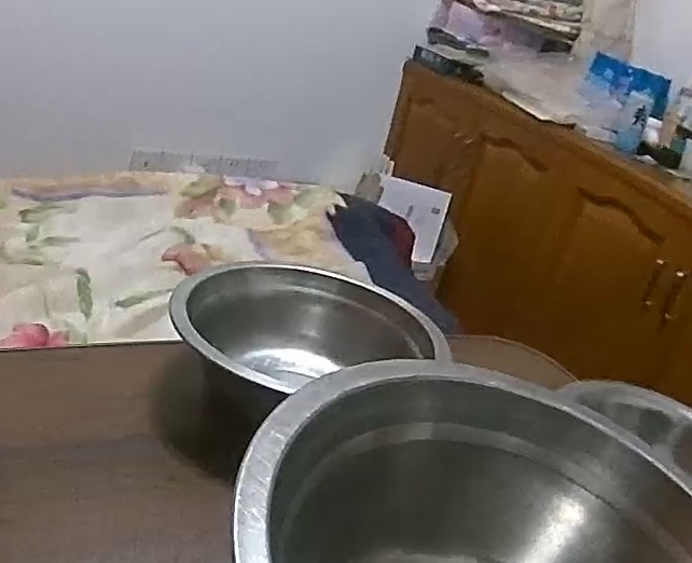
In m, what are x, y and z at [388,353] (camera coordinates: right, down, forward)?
(0.022, 0.036, 0.409)

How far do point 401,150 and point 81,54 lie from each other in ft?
3.148

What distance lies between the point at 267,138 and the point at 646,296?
121.2 cm

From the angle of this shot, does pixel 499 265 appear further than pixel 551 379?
Yes

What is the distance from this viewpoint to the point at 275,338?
41.7cm

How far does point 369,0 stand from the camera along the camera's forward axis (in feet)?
7.384

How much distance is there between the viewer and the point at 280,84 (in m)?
2.263

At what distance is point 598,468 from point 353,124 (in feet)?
7.331

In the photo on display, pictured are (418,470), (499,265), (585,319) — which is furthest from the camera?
(499,265)

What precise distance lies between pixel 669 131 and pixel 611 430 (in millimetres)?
1834

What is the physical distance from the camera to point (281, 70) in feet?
7.368

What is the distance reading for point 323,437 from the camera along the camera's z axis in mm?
209

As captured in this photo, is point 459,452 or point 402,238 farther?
point 402,238

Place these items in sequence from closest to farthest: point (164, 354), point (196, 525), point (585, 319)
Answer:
1. point (196, 525)
2. point (164, 354)
3. point (585, 319)

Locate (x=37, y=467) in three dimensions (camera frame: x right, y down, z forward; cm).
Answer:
(-12.6, 7.2, 30.3)

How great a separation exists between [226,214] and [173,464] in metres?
1.093

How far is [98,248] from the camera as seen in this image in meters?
1.182

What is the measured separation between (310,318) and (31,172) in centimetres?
187.0

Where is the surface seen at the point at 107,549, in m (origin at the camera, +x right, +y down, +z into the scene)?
(-0.087, 0.095, 0.271)

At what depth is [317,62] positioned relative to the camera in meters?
2.279

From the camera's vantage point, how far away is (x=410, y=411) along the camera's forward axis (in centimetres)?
23.4

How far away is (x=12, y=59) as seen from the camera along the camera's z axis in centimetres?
191.1

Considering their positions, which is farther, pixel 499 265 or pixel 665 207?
pixel 499 265
